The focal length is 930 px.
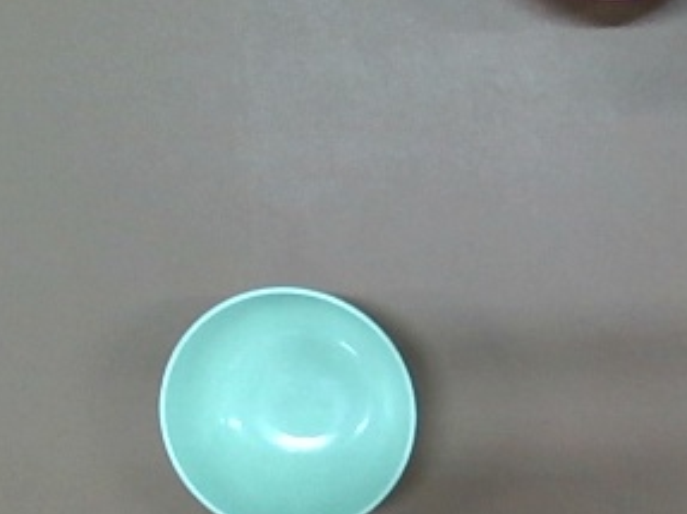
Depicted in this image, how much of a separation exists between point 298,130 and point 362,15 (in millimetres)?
71

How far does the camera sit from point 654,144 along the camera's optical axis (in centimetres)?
50.0

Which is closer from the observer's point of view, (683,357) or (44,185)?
(683,357)

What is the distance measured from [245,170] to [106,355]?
0.447ft

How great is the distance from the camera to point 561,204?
51.0 centimetres

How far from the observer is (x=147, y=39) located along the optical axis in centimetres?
53.5

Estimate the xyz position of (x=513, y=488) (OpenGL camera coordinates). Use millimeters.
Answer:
(99, -136, -527)

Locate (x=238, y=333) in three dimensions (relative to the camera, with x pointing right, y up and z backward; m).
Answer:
(-0.058, -0.043, -0.523)

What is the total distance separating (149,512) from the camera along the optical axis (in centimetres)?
56.0

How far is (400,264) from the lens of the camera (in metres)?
0.527

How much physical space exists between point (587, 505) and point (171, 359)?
258 millimetres

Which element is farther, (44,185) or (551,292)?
(44,185)

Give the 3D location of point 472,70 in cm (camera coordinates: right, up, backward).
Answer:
(7.1, 10.1, -51.1)

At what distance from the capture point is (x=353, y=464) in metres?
0.524

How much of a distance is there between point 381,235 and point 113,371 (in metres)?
0.177

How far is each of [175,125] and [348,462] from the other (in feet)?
0.698

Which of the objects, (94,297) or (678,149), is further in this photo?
(94,297)

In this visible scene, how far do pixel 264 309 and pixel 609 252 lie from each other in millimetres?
193

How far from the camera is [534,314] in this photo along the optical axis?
1.697 ft

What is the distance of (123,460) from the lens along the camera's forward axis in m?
0.560

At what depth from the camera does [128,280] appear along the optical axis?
55.0 cm
